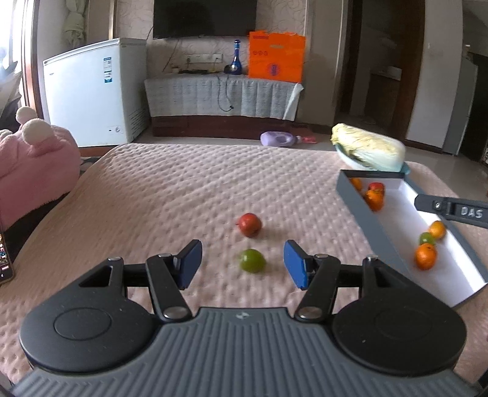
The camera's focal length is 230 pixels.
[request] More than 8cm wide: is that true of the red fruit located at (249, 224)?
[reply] No
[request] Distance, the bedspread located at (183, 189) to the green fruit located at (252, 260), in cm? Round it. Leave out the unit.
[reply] 20
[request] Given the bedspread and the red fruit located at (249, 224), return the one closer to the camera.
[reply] red fruit
